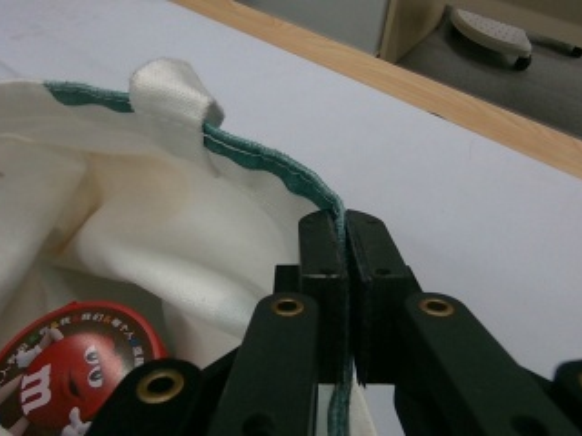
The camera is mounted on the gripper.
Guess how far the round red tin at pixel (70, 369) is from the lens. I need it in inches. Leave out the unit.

5.8

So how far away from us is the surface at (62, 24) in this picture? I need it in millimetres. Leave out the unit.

474

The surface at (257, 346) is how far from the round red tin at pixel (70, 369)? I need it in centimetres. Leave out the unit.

12.1

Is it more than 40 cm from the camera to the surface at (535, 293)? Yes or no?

No.

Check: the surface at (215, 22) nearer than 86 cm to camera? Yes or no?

Yes.

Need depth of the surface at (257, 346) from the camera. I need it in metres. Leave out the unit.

0.061

